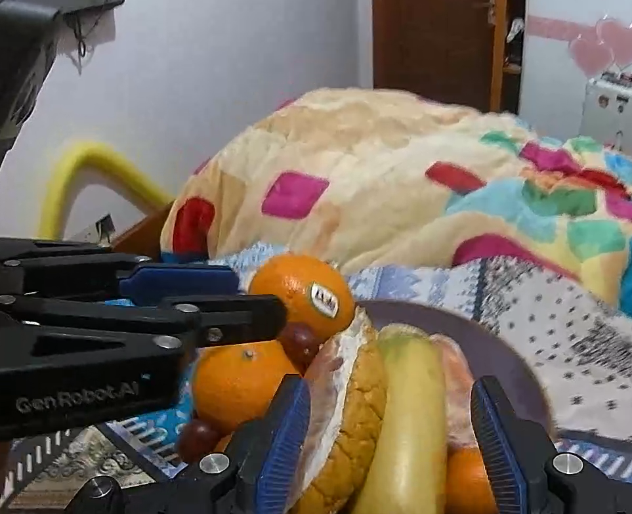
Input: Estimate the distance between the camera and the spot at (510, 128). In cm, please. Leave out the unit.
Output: 80
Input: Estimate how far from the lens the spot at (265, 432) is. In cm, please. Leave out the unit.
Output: 9
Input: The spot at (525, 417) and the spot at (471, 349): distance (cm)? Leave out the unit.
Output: 6
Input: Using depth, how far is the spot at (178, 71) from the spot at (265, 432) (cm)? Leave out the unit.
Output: 158
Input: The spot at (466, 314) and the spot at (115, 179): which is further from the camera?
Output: spot at (115, 179)
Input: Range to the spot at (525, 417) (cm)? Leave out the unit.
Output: 18
